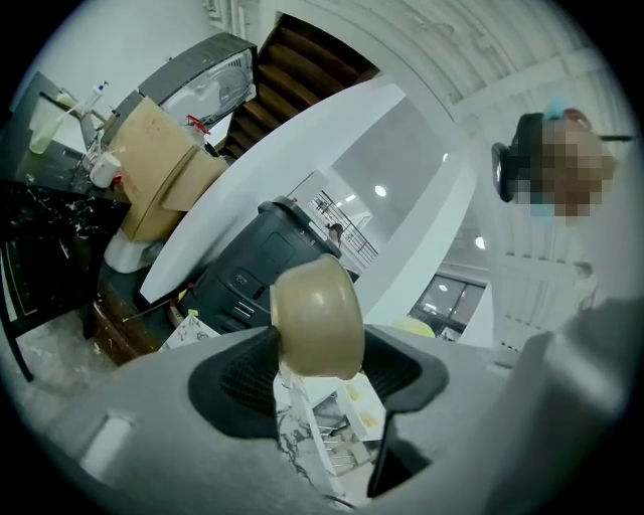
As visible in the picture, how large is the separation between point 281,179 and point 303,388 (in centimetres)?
124.8

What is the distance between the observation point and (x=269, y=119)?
1518mm

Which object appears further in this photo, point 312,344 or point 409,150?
point 409,150

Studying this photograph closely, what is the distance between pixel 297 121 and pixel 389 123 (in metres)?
4.312

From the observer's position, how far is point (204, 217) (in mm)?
578

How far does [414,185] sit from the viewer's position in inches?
161.18

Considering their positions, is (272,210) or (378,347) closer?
(378,347)

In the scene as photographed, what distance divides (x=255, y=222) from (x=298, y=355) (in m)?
0.782

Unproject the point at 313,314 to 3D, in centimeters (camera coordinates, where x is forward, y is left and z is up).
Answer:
(10.3, 0.5, -4.3)

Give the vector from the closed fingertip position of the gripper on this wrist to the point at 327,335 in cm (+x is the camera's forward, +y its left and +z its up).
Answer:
(-0.8, 0.3, -0.6)

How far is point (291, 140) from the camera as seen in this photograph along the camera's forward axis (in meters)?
0.642

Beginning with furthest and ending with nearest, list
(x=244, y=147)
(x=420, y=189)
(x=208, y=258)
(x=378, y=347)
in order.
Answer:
(x=420, y=189), (x=244, y=147), (x=208, y=258), (x=378, y=347)

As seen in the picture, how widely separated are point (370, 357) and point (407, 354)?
36mm

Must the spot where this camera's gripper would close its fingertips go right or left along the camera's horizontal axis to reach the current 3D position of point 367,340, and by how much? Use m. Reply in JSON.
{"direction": "right", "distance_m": 0.027}

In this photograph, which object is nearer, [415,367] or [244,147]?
[415,367]

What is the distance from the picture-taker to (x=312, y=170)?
6.044 feet

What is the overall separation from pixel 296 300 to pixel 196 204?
0.747m

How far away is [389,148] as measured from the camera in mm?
3672

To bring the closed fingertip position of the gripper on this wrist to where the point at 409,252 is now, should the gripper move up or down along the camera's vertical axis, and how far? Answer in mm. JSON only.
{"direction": "up", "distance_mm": 59}

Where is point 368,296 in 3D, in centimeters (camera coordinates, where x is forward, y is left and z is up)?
(66.0, -21.7, -19.2)

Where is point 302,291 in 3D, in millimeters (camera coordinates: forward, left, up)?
(108, 14, -27)

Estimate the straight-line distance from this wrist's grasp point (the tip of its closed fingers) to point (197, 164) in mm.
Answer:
670

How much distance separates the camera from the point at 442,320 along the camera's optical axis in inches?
165.92

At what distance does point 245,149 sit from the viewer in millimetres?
2004

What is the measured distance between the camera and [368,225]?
6.004 m

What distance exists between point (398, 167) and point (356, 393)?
5232mm

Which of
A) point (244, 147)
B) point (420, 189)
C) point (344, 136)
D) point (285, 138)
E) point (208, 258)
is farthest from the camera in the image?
point (420, 189)
